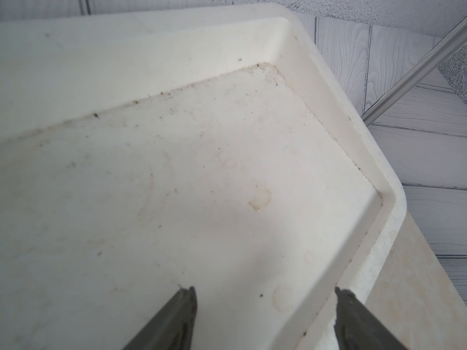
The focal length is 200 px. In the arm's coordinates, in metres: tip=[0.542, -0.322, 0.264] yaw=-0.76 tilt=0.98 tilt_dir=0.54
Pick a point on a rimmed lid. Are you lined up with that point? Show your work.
Rimmed lid: pixel (150, 178)
Spot straight below the gripper: (242, 293)
Gap right in the picture: about -0.060 m
Gap up in the picture: about 0.057 m
Picture right, in the arm's axes = (cos(yaw), sin(yaw)) = (cos(-0.76), sin(-0.76)) = (0.725, -0.689)
Picture up, in the arm's axes = (-sin(yaw), cos(yaw)) = (0.689, 0.725)
Move = gap right * picture right + gap up * picture up = -0.060 * (0.725, -0.689) + 0.057 * (0.689, 0.725) = (-0.004, 0.083) m
Goal = tip + move = (0.542, -0.322) + (-0.004, 0.083) = (0.538, -0.239) m
Distance to move = sqrt((-0.004)^2 + 0.083^2) = 0.083 m
Lined up (within 0.02 m)? 0.083 >= 0.02, so no
